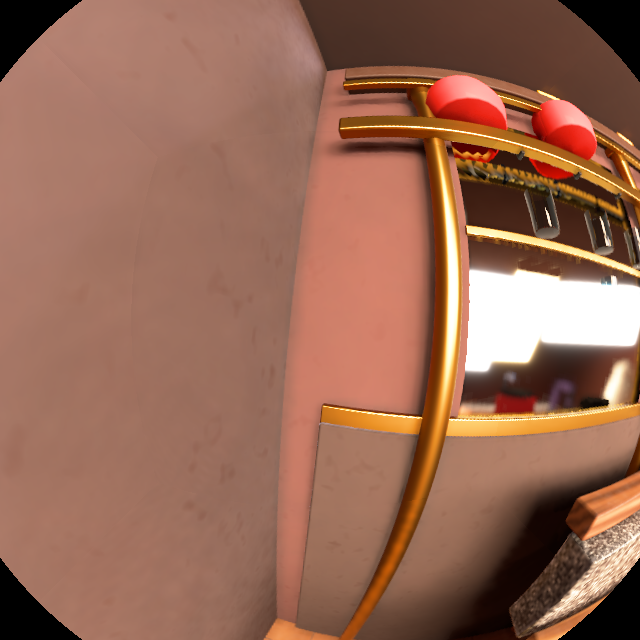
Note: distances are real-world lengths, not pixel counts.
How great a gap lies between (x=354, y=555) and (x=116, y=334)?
916mm

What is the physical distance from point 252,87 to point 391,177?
480mm

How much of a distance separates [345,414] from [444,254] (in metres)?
0.475

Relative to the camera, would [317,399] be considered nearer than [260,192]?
No

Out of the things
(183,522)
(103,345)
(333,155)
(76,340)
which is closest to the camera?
(76,340)

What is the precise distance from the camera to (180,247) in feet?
0.929

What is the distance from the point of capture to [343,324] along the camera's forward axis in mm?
641

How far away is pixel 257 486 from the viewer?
0.521 m

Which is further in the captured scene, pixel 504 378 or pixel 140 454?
pixel 504 378

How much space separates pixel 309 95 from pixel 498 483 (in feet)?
4.686

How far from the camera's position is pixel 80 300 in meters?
0.153

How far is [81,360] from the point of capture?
0.155 metres

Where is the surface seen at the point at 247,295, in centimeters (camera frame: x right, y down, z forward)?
(-14.5, -4.9, 46.3)

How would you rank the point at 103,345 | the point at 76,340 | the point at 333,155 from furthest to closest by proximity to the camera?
1. the point at 333,155
2. the point at 103,345
3. the point at 76,340

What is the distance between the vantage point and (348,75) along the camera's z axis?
60.4 centimetres

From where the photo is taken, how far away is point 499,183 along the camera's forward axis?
53.2 centimetres

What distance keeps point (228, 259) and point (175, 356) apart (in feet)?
0.627

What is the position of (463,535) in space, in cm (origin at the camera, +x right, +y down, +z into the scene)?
(45.6, 68.5, 44.3)

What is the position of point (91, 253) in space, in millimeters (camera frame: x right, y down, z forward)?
(-232, -67, 158)

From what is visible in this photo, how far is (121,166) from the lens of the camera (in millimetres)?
163

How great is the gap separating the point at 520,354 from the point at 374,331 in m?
0.432

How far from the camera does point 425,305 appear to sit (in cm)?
58.5

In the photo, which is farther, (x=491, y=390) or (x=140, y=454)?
(x=491, y=390)
